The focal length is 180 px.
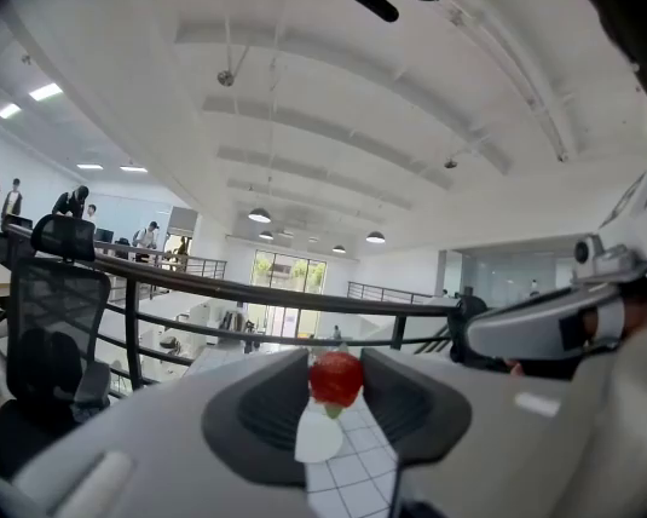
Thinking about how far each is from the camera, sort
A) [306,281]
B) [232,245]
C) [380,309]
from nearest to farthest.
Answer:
[380,309]
[232,245]
[306,281]

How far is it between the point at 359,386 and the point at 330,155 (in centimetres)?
426.8

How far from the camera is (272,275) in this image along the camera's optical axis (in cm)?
647.6

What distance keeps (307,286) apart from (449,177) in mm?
5633

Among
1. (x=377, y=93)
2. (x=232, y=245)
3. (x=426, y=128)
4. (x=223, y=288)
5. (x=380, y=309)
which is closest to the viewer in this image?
(x=223, y=288)

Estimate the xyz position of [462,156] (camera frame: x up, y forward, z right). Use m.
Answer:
(1.944, 2.651, 2.608)

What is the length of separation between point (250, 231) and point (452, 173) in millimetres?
6270

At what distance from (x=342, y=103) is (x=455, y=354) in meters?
3.343

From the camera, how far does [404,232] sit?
534.4cm

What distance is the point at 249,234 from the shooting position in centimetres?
627.0

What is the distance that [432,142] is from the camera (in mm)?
2656

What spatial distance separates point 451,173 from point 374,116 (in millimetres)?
2196

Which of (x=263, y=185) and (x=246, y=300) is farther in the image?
(x=263, y=185)

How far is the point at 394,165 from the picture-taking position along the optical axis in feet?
11.636

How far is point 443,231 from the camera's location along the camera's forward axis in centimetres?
405.0

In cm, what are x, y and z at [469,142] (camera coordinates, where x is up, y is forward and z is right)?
(188.0, 212.0, 232.0)

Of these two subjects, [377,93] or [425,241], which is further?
[425,241]

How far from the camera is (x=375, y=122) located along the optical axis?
260.4cm

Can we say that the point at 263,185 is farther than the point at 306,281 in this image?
No

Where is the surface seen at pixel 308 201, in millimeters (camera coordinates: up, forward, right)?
(1777, 5480, -453)

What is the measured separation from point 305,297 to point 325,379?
742 millimetres

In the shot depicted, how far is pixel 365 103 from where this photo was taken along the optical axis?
2.241 m

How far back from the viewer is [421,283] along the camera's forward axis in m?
4.512
